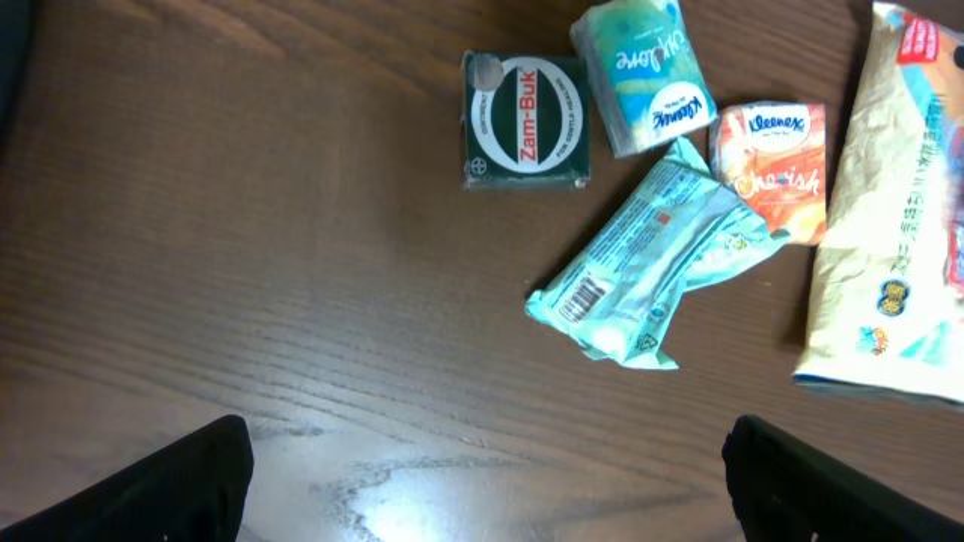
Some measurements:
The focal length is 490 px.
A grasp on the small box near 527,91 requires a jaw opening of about 6.2 cm.
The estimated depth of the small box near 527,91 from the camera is 23.8 cm.
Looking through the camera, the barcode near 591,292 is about 24.4 cm away.
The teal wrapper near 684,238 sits 24.1 cm from the camera.
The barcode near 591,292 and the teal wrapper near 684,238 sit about 5.3 cm from each other.
